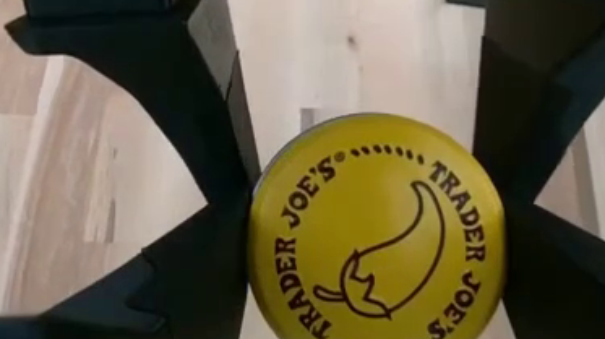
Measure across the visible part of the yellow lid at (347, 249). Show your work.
Physical size ≈ 4.6 cm
Edges: (248, 249), (505, 249)
Apparent size = 505 − 248 = 257 px
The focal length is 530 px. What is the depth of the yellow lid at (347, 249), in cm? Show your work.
Distance from the camera = focal length × physical size ÷ apparent size = 530 × 4.6 ÷ 257 = 9.5 cm
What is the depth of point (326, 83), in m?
0.393
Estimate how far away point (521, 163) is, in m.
0.115
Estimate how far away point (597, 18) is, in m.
0.092
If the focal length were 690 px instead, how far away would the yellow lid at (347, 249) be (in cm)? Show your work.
Distance from the camera = focal length × physical size ÷ apparent size = 690 × 4.6 ÷ 257 = 12.4 cm
